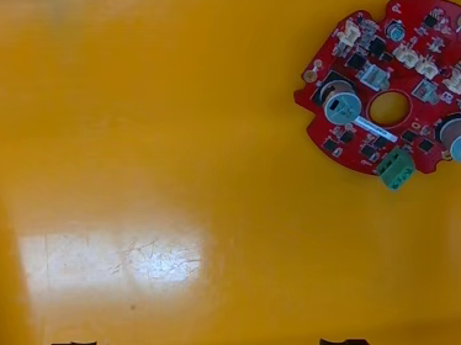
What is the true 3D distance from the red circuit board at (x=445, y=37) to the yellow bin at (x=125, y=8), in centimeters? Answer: ~14.0 cm
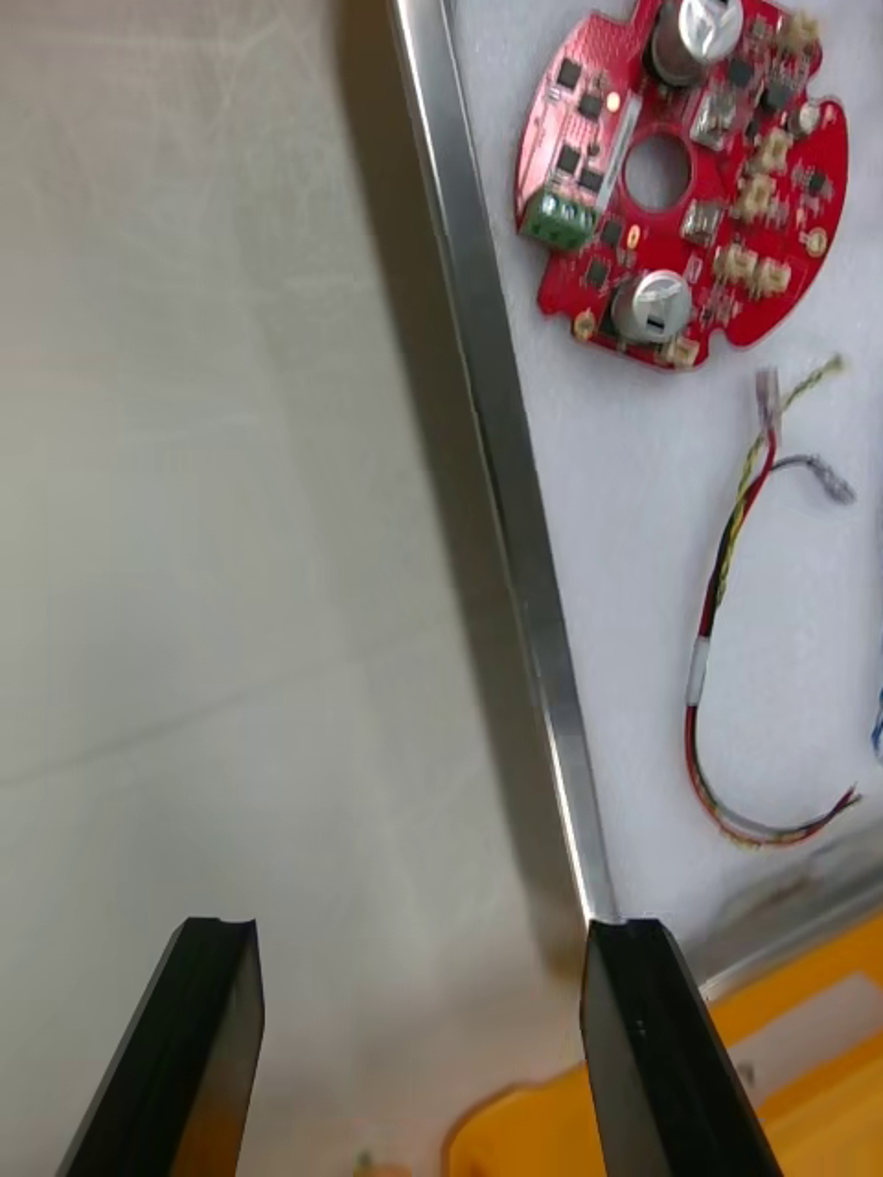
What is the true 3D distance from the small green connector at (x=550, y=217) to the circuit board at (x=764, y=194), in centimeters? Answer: ~6.2 cm
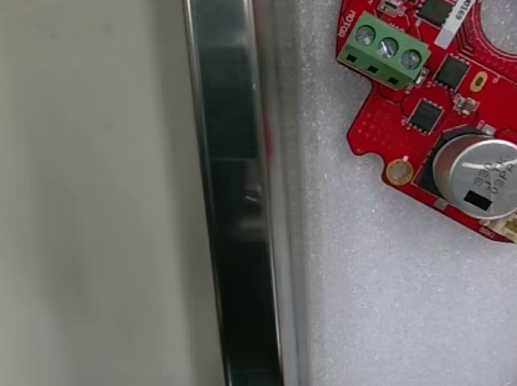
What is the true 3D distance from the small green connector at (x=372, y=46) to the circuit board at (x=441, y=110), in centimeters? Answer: ~2.3 cm
